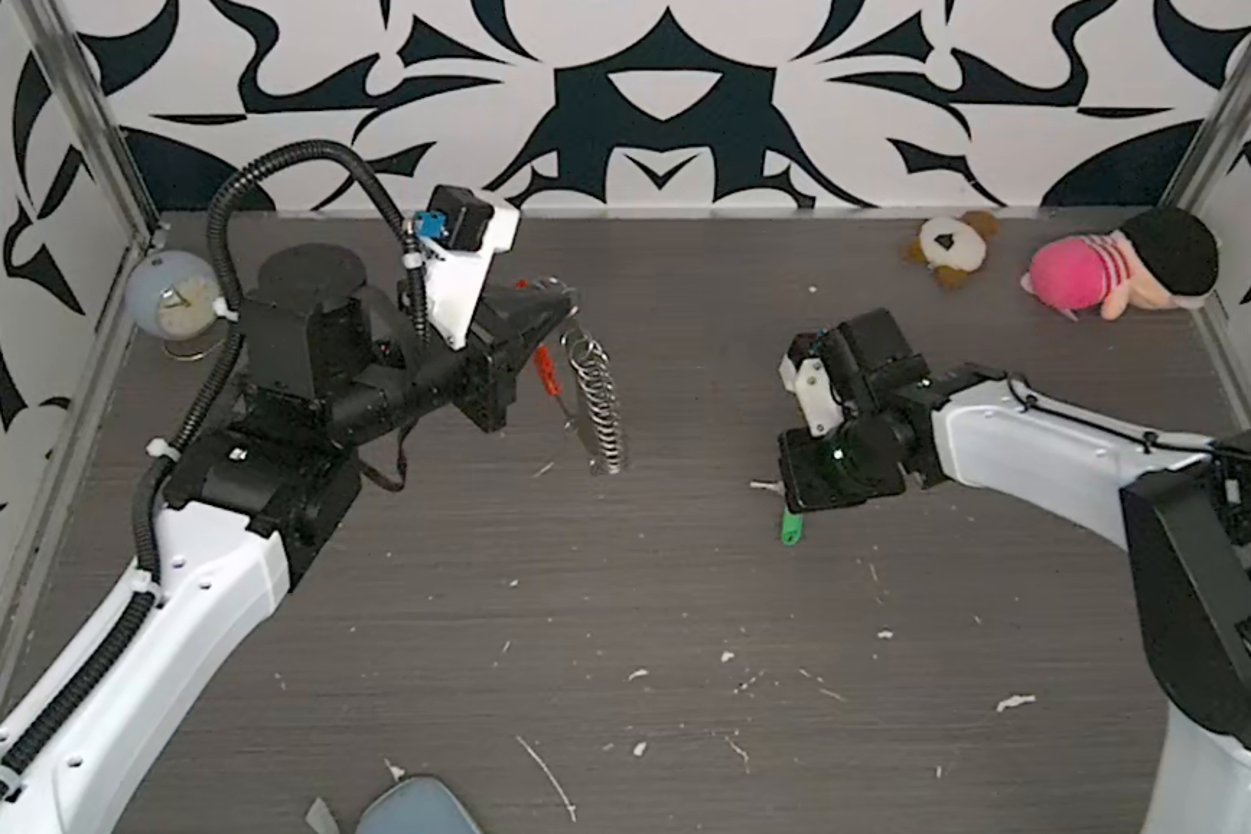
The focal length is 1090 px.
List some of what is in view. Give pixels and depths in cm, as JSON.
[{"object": "brown white plush dog", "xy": [951, 250], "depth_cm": 118.3}, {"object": "pink doll black hair", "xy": [1162, 257], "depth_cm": 112.0}]
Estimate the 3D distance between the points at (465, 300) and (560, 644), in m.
0.390
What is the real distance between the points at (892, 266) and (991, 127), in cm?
18.9
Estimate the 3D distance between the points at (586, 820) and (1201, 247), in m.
0.822
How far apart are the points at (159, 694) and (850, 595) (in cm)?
62.9
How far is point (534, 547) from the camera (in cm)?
97.7
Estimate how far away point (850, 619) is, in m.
0.936
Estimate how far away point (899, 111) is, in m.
1.184
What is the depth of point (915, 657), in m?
0.920
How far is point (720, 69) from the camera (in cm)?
114.8
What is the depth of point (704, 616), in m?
0.940
